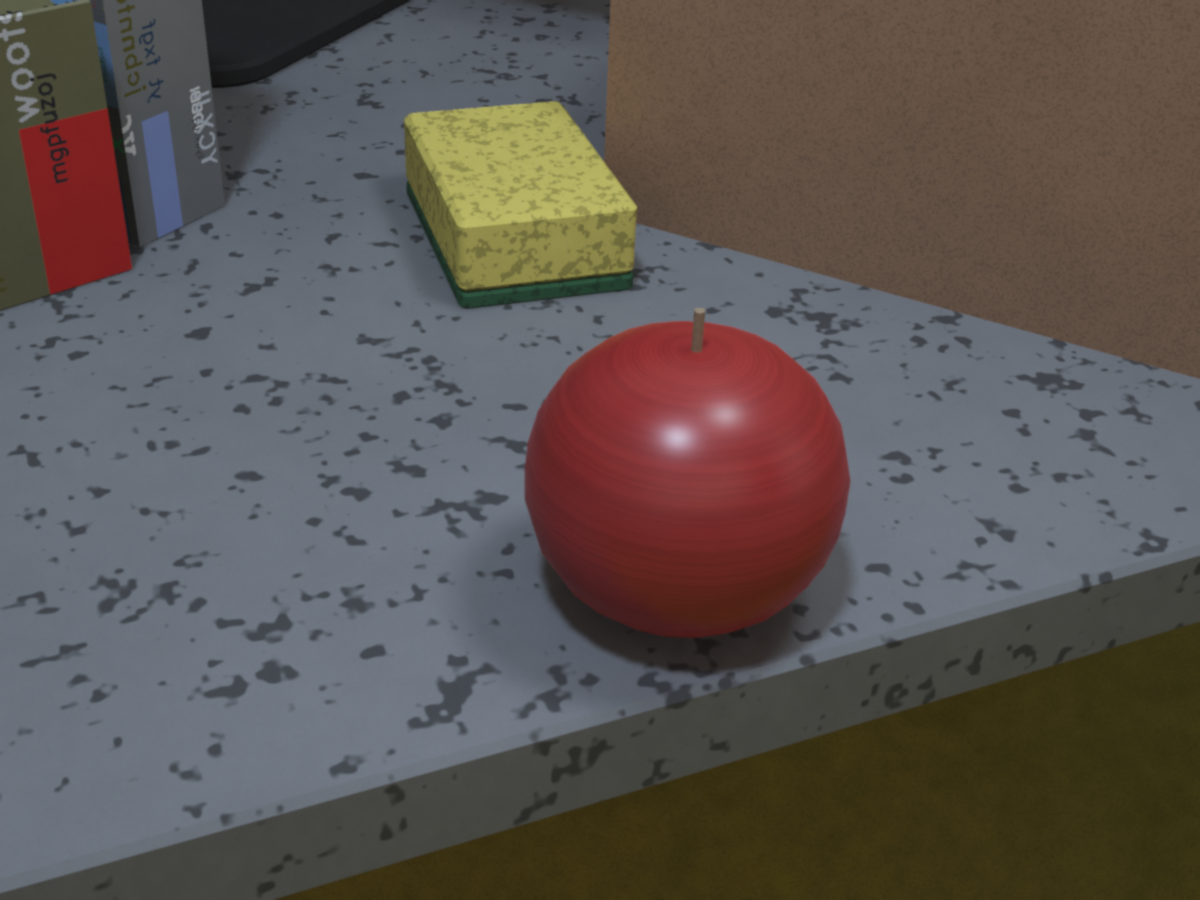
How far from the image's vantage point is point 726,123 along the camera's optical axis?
0.52 metres

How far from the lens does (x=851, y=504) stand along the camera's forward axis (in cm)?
42.3

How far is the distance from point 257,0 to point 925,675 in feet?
1.60

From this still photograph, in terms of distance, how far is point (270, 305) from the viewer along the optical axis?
50.3 centimetres

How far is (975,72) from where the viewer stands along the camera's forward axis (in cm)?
47.2

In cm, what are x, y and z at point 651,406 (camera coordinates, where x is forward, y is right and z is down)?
(33.7, 1.1, -1.0)

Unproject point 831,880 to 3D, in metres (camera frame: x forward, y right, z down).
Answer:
(1.222, 0.185, 0.343)

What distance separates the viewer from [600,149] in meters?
0.62

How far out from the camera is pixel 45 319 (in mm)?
491

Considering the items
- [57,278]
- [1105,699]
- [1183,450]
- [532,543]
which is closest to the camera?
[532,543]

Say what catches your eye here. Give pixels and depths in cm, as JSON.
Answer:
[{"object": "sponge", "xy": [518, 204], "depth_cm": 49.9}]

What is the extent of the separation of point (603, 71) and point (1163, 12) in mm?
300

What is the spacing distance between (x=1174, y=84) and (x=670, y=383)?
0.21 m

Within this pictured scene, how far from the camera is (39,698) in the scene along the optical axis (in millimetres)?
351

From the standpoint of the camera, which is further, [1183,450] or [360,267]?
[360,267]

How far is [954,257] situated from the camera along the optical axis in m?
0.51

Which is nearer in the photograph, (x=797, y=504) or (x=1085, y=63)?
(x=797, y=504)

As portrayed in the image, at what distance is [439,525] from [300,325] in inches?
4.58
